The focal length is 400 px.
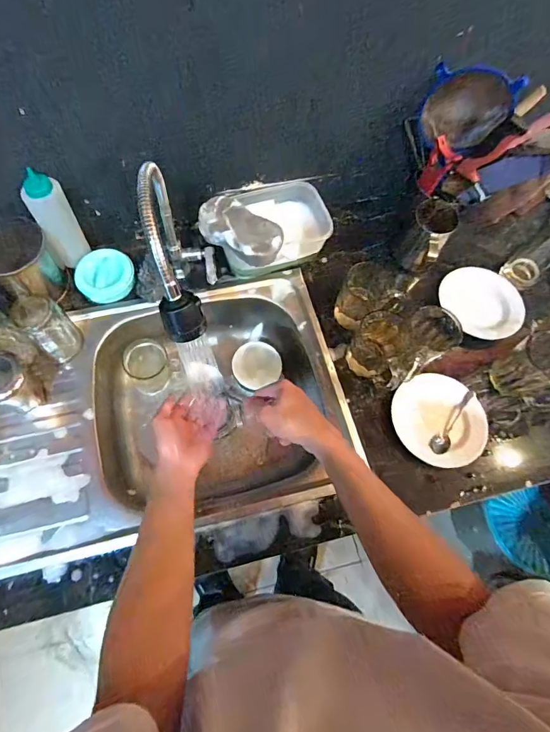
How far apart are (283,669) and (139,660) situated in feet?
0.463

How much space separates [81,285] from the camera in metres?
0.690

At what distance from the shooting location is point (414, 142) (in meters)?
0.711

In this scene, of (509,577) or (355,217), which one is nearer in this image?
(355,217)

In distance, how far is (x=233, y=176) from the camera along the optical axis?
71.2 cm

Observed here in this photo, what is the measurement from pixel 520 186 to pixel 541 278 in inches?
7.37

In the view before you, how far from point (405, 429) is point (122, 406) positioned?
1.611 feet

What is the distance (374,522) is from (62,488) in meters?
0.442

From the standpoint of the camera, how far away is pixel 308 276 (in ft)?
2.625

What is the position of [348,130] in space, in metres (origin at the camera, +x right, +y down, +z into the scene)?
(0.131, -0.425, 0.707)

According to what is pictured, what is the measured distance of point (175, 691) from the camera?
39.5 cm

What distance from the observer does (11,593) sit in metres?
0.538

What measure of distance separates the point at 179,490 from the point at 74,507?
19.7cm

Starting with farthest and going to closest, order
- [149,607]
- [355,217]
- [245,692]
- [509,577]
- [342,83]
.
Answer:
[509,577]
[355,217]
[342,83]
[149,607]
[245,692]

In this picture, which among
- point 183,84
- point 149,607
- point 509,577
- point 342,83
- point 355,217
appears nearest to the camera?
point 149,607

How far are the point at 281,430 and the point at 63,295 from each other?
0.494 meters

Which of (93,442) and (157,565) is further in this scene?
(93,442)

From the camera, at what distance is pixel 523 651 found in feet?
1.108

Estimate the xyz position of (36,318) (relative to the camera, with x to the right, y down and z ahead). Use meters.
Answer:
(-0.362, -0.073, 0.579)

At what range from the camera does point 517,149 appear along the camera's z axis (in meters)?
0.631

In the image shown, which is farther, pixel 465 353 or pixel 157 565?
pixel 465 353

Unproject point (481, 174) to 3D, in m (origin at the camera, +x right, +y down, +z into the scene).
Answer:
(0.337, -0.318, 0.673)

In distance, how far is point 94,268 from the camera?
700 millimetres
